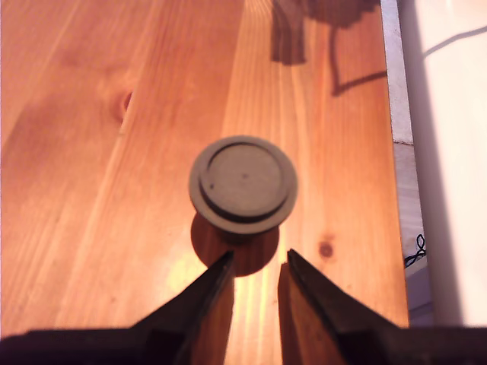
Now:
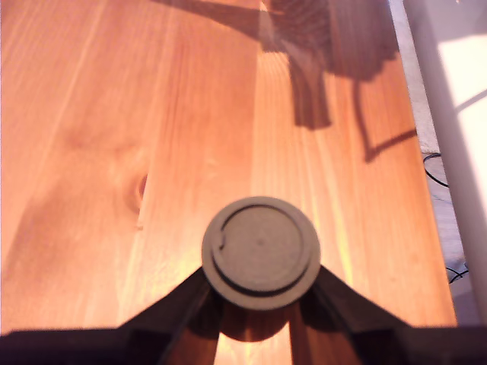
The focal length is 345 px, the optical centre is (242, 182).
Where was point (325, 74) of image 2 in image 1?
[306, 18]
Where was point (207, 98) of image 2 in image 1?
[194, 32]
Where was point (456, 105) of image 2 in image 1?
[424, 50]
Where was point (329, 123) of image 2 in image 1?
[305, 60]
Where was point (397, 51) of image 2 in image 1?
[378, 5]
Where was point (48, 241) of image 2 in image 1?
[40, 137]
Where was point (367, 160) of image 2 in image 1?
[335, 94]
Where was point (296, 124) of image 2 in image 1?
[274, 59]
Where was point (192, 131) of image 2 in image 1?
[177, 59]
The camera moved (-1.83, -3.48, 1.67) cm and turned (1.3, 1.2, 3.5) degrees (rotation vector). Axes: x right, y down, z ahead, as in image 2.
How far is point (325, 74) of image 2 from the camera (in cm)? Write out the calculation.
Same point in image 1: (306, 18)
Lens distortion: small
With the camera's turn undone = (306, 18) rotated by (-1.3, -1.2, -3.5) degrees = (288, 25)
Disparity in y = 25 - 74 = -49 px
Pixels from centre = 25 - 182 = -157 px
Depth = (focal length * move down - pixels from centre * move ahead) / disparity = (345 * (-3.48) - (-157) * 1.67) / (-49) = (-1200.6 - (-262.19)) / (-49) = -938.41 / (-49) = 19.2 cm
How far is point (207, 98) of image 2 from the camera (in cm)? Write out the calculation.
Same point in image 1: (194, 32)
Lens distortion: small
With the camera's turn undone = (194, 32) rotated by (-1.3, -1.2, -3.5) degrees = (178, 44)
Disparity in y = 44 - 98 = -54 px
Pixels from centre = 44 - 182 = -138 px
Depth = (focal length * move down - pixels from centre * move ahead) / disparity = (345 * (-3.48) - (-138) * 1.67) / (-54) = (-1200.6 - (-230.46)) / (-54) = -970.14 / (-54) = 18.0 cm
